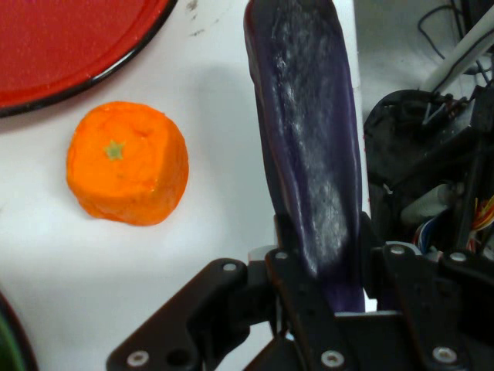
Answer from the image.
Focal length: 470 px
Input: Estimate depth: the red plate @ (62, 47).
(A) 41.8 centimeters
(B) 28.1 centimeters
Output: B
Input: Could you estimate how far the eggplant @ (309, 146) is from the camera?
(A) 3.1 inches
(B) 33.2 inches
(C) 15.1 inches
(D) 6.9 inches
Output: D
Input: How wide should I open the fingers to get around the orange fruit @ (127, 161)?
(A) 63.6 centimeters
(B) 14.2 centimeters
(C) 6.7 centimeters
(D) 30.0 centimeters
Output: C
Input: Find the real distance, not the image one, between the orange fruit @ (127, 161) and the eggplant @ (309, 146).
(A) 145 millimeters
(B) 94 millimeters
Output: B
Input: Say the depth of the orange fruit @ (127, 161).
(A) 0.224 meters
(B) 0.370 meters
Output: A
